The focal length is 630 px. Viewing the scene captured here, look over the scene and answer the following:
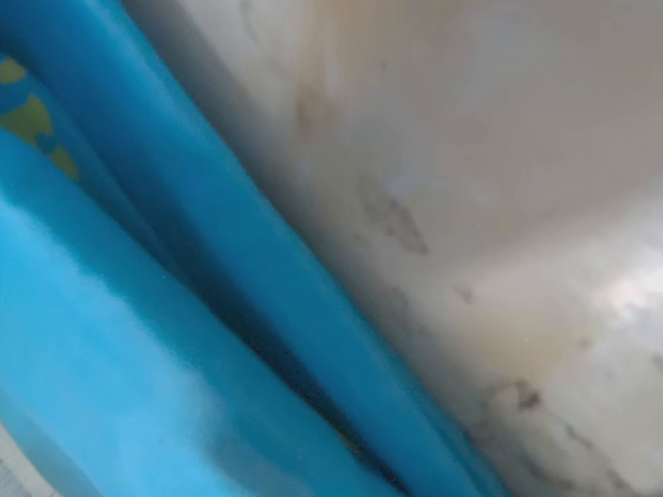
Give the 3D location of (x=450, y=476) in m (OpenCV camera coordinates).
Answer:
(0.017, 0.030, 0.090)

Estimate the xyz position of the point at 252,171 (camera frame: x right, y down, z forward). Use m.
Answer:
(-0.011, -0.011, 0.098)

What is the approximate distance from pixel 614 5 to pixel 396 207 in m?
0.04

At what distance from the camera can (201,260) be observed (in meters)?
0.10

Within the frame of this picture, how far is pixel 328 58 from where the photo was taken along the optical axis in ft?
0.24

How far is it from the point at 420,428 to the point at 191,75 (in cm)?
5.8

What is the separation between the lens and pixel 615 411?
0.07 metres

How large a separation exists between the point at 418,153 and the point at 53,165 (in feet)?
0.19

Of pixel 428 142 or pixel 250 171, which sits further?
pixel 250 171

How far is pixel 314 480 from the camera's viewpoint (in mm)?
89

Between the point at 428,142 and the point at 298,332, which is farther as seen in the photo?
the point at 298,332

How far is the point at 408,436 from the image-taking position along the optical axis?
9.1 cm

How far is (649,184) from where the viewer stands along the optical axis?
5.4 centimetres

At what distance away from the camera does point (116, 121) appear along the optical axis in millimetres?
99

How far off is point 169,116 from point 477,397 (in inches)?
2.26

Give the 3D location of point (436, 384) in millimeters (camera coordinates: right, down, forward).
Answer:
(16, 19, 97)

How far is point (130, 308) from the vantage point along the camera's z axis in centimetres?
9.4

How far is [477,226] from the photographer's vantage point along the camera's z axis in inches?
2.85

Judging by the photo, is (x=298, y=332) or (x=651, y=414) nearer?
(x=651, y=414)

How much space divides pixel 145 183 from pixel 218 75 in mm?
22
